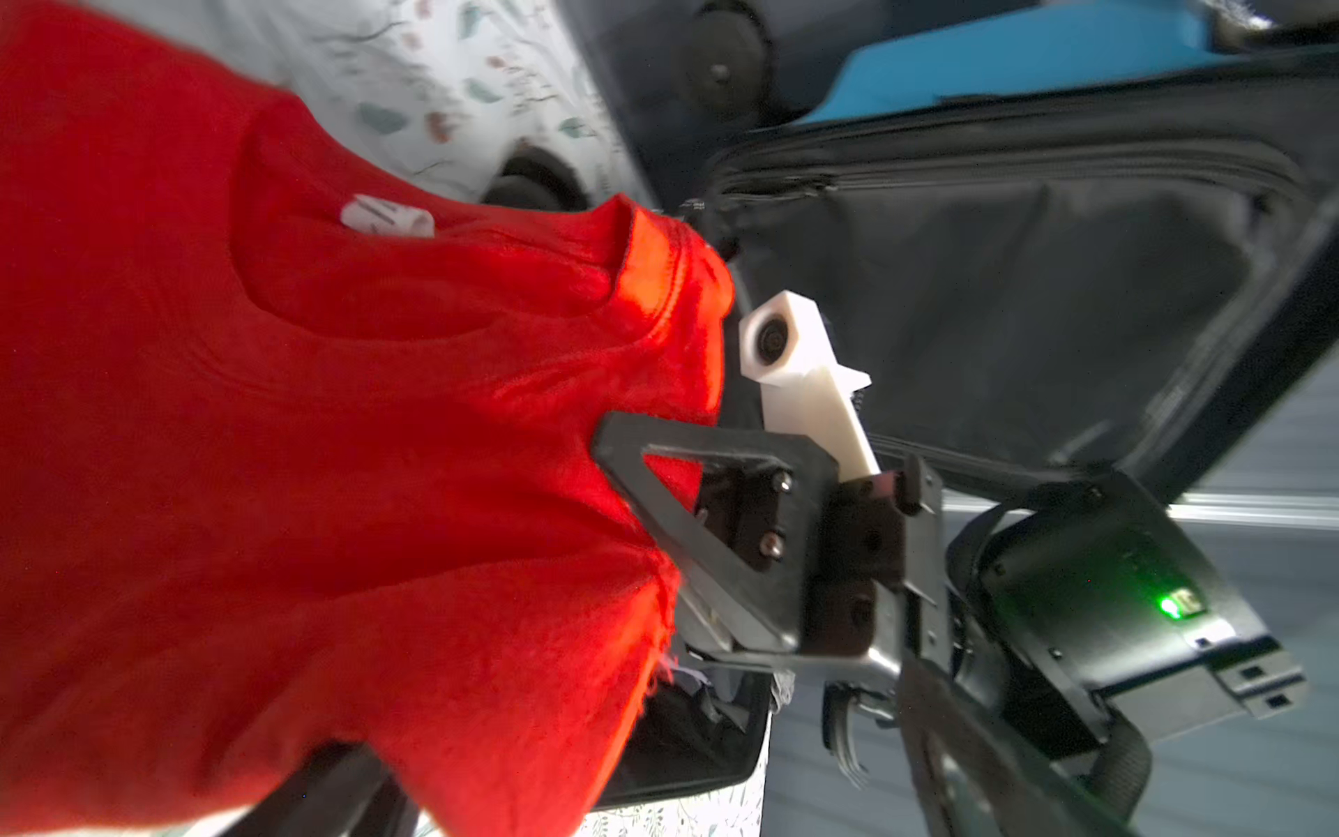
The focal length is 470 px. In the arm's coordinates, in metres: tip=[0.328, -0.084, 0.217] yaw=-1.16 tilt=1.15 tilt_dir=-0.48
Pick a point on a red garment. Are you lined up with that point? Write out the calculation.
Red garment: at (230, 353)
Spot straight below the gripper: (230, 590)
Error right in the image ≈ -0.025 m
Error up in the image ≈ 0.081 m
Image right, in the arm's axes = (cos(yaw), sin(yaw)) = (cos(-1.16), sin(-1.16)) = (0.399, -0.917)
Image up, in the arm's axes = (-sin(yaw), cos(yaw)) = (0.917, 0.399)
Move = error right * image right + error up * image up = -0.025 * (0.399, -0.917) + 0.081 * (0.917, 0.399) = (0.064, 0.055) m
Goal = tip + move = (0.328, -0.084) + (0.064, 0.055) = (0.392, -0.029) m
Length of the move = sqrt(0.064^2 + 0.055^2) = 0.084 m
Lined up (within 0.02 m)? 0.084 >= 0.02, so no
